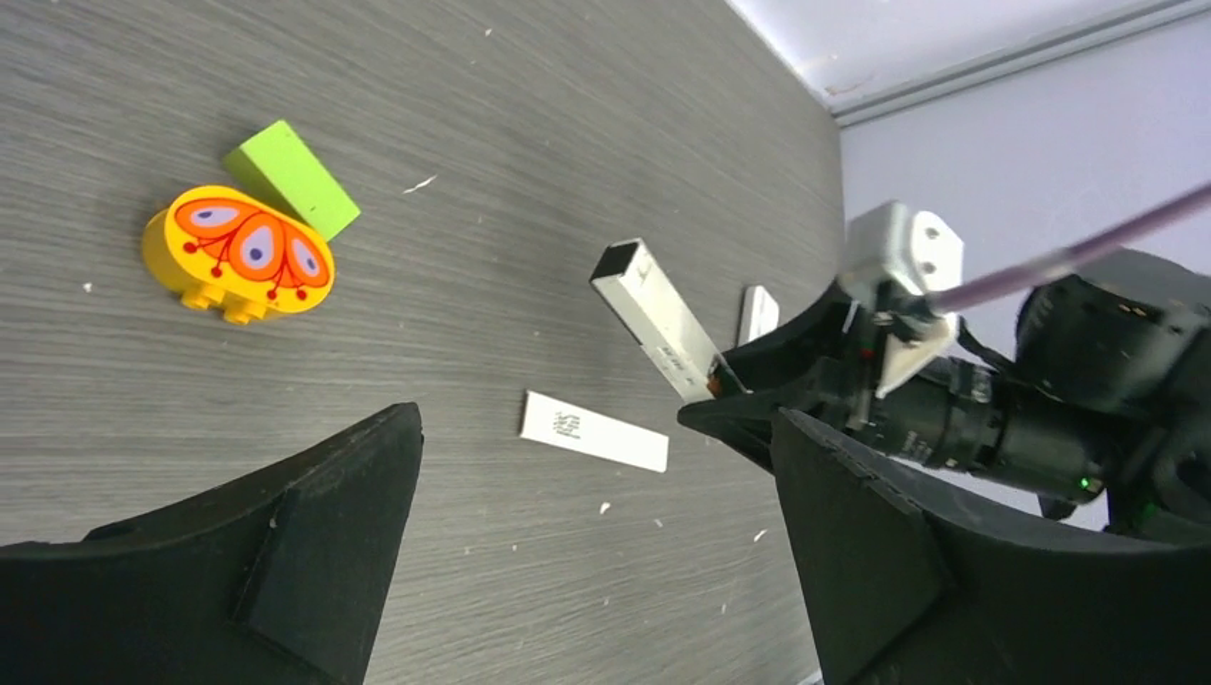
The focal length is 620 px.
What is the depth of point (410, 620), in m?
0.31
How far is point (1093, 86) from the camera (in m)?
0.73
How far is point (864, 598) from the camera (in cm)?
9.7
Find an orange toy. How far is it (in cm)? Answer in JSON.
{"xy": [233, 256], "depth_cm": 23.5}
